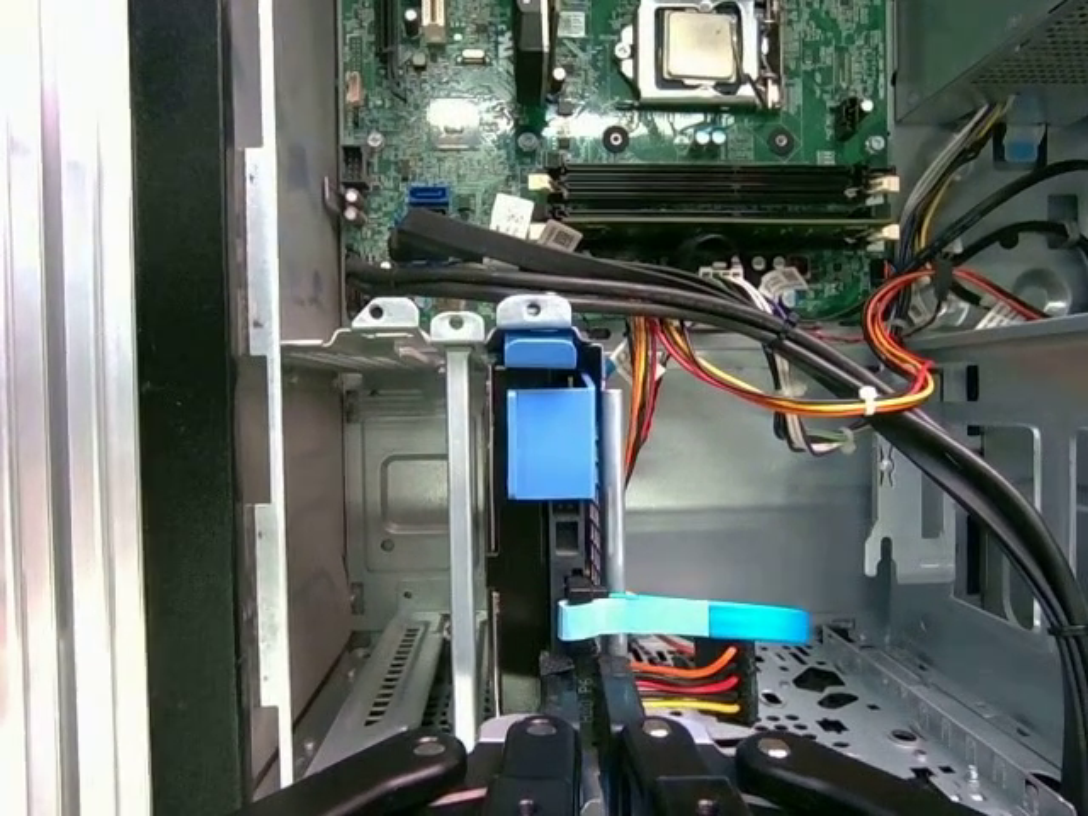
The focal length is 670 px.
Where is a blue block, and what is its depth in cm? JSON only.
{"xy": [549, 420], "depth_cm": 15.7}
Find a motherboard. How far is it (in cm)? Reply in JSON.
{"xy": [692, 135], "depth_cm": 29.7}
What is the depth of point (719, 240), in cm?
27.4
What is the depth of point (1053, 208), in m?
0.316
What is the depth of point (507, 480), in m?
0.158
